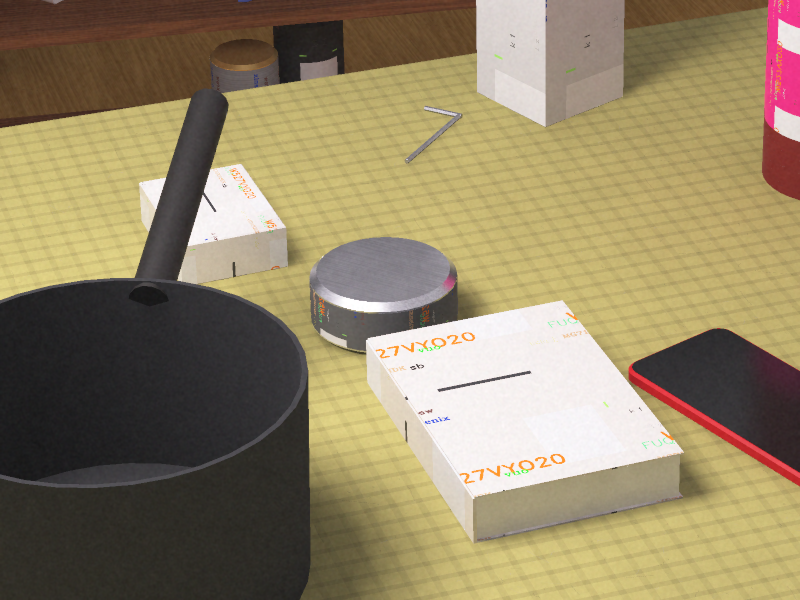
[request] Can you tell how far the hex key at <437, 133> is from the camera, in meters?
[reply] About 2.02 metres.
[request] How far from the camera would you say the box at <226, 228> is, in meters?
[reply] About 1.86 metres.
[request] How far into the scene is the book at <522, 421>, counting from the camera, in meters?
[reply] About 1.67 metres.
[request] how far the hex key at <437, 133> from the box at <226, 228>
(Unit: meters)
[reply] About 0.21 metres.
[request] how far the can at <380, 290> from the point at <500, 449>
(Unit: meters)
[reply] About 0.17 metres.
